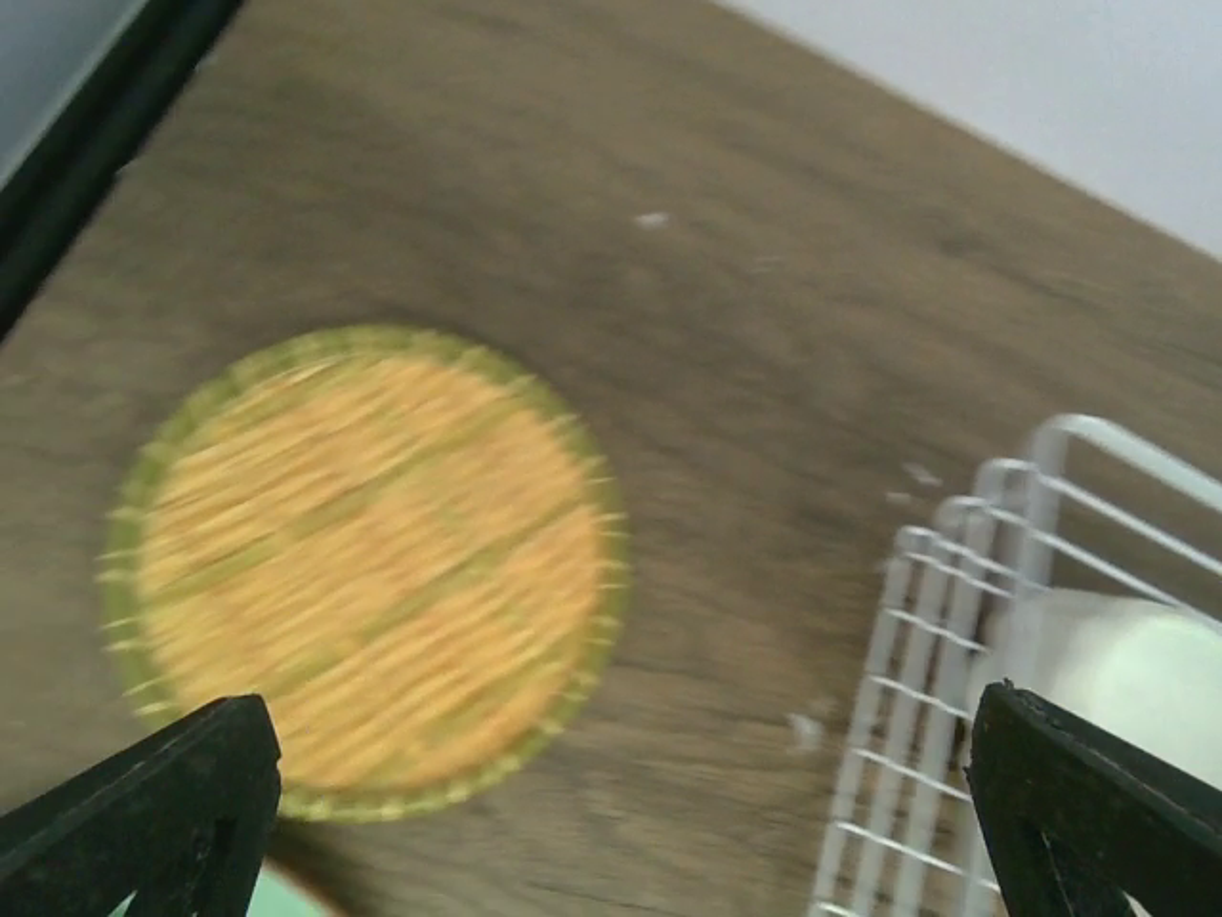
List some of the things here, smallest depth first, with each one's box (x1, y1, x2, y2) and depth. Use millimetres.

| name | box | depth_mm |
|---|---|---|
| round woven placemat | [101, 327, 626, 821] | 284 |
| white wire dish rack | [810, 415, 1222, 917] | 394 |

